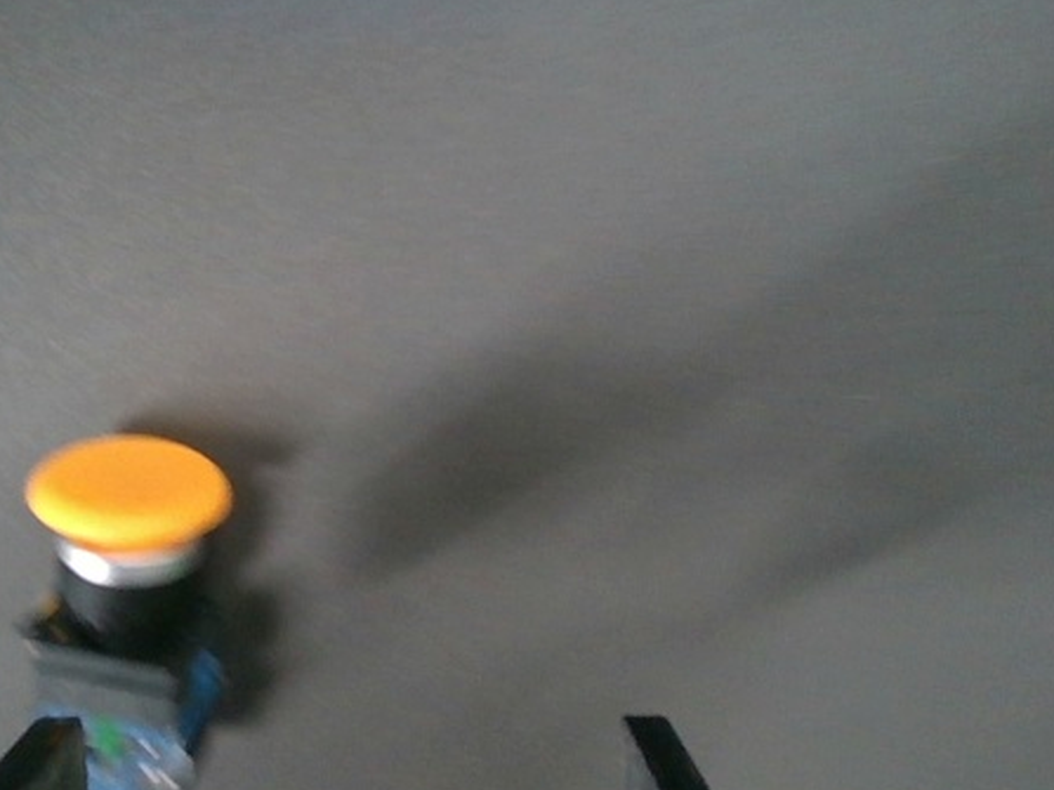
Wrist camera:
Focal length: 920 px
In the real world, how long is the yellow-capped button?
0.040 m.
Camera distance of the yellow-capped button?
0.182 m.
